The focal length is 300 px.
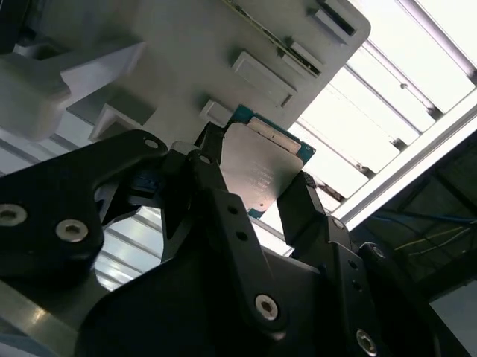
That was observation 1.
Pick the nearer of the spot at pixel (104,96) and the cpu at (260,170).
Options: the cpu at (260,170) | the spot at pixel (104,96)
the cpu at (260,170)
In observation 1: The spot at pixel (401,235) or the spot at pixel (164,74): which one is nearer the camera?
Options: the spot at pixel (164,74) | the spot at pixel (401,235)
the spot at pixel (164,74)
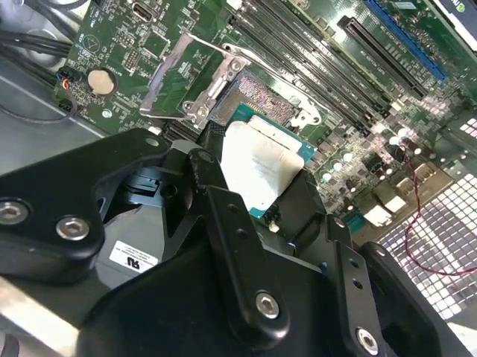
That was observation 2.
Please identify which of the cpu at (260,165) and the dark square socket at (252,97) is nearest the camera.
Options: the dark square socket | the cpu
the cpu
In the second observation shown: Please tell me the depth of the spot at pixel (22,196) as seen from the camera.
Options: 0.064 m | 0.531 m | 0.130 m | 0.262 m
0.064 m
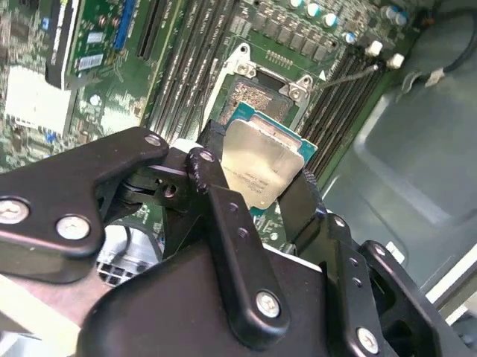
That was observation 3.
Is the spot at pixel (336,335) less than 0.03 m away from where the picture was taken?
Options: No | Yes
No
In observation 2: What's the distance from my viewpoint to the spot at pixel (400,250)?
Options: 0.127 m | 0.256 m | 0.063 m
0.256 m
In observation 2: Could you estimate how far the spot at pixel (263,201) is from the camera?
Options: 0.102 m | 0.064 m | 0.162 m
0.162 m
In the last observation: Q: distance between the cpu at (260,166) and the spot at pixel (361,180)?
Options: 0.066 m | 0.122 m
0.122 m
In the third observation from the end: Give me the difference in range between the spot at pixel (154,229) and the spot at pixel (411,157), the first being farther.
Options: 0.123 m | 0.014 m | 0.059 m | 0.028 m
0.059 m
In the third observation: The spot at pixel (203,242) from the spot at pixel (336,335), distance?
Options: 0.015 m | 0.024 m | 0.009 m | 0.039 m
0.039 m
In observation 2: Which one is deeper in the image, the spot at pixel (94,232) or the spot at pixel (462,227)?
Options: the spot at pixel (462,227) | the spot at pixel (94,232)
the spot at pixel (462,227)
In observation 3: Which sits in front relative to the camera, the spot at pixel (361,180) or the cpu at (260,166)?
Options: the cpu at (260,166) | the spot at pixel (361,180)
the cpu at (260,166)
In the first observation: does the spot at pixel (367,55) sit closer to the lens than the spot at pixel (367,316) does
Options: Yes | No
No
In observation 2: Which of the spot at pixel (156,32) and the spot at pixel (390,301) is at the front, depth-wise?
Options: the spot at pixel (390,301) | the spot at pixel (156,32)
the spot at pixel (390,301)
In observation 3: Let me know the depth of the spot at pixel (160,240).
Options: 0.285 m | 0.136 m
0.285 m
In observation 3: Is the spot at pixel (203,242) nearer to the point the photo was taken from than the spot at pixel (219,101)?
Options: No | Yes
Yes
